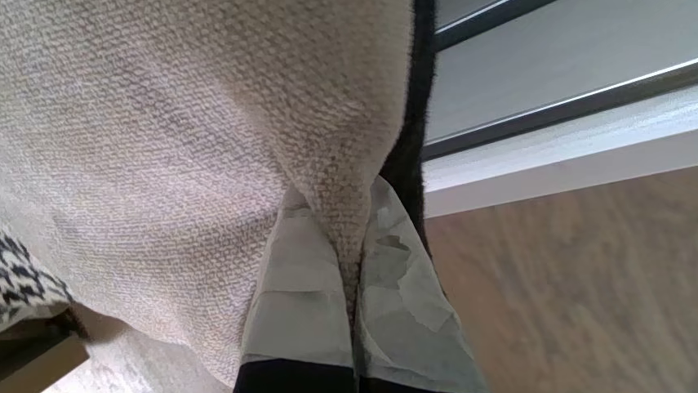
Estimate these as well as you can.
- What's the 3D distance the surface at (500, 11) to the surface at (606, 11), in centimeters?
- ~3.4 centimetres.
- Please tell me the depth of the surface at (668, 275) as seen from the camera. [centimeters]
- ~27.7 centimetres.
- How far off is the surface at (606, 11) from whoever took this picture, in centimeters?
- ~18.5 centimetres.
